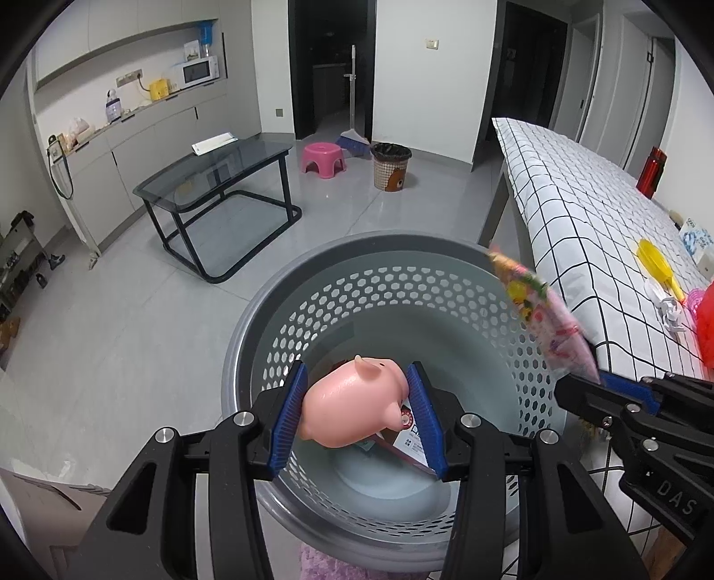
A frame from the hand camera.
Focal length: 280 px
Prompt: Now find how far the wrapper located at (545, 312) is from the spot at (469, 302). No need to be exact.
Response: It comes to 16 cm.

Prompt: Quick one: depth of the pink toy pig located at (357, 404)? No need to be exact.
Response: Maybe 10 cm.

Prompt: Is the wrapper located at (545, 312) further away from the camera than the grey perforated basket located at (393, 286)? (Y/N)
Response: N

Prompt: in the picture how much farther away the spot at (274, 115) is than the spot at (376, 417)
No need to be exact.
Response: Approximately 221 cm.

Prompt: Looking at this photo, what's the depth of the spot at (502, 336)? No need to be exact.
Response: Around 25 cm.

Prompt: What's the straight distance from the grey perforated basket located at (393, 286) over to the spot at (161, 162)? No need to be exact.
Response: About 231 cm apart.

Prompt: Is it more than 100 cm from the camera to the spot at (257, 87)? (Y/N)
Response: Y

